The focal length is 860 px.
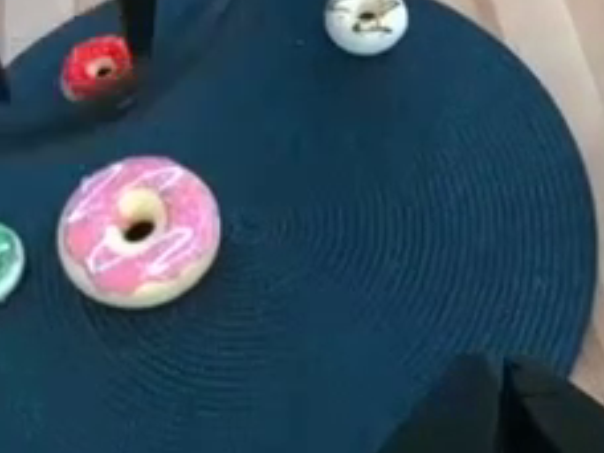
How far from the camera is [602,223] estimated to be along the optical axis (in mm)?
453

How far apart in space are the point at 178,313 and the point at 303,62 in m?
0.17

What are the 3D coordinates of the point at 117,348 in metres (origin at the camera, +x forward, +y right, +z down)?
(0.460, -0.092, 0.063)

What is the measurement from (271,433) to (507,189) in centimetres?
18.1

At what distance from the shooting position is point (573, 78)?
0.50 m

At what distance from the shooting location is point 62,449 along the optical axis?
43.7 cm

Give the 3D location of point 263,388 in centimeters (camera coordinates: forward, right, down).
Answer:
(43.7, -1.8, 8.1)

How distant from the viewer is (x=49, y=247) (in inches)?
19.35

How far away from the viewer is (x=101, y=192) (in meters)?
0.47

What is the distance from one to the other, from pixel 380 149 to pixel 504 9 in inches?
5.16

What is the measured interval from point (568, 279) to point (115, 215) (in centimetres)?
23.8

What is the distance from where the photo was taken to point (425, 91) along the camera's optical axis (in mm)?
506

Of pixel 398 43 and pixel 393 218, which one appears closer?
pixel 393 218

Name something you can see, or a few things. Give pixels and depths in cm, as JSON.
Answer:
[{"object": "cream donut", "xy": [364, 19], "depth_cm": 51.8}]

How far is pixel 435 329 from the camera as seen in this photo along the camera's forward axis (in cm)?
43.6

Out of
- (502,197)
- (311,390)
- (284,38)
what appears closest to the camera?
(311,390)

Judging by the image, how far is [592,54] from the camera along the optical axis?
1.665 feet

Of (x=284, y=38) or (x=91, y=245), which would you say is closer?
(x=91, y=245)
